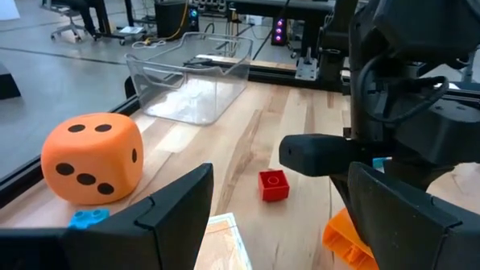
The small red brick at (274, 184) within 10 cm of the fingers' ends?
no
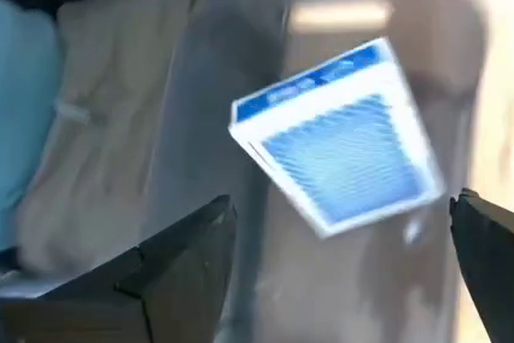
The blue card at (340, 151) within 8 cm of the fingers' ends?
yes
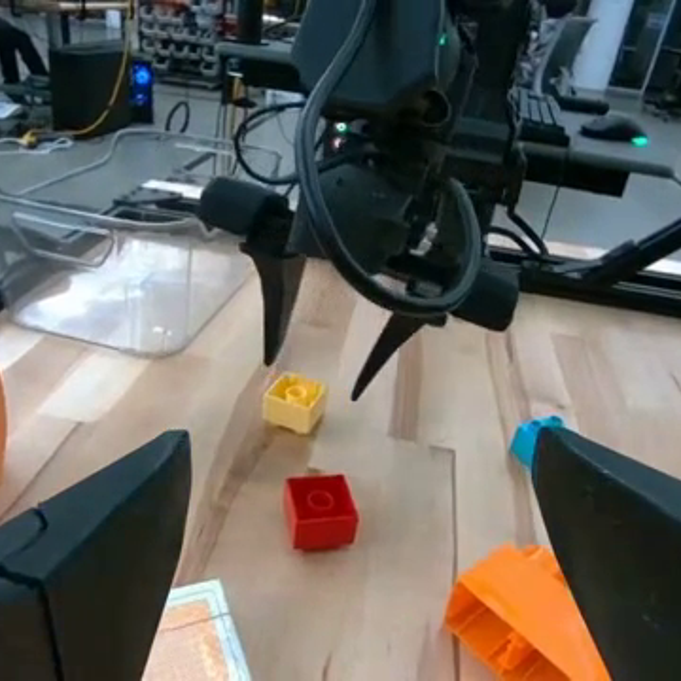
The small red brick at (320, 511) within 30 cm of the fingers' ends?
yes
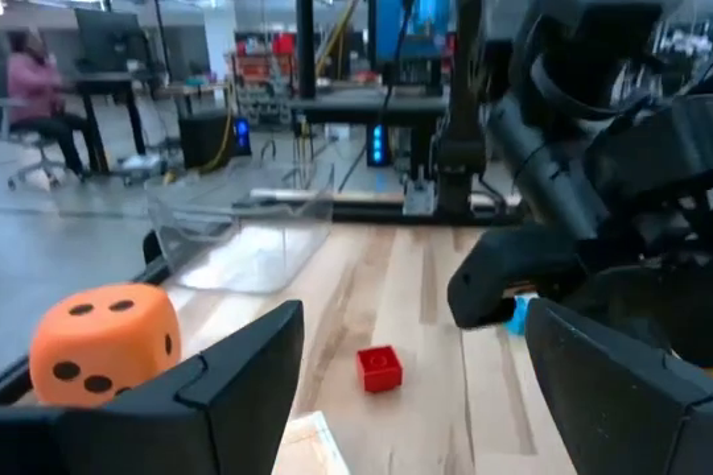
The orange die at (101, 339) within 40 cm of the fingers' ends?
yes
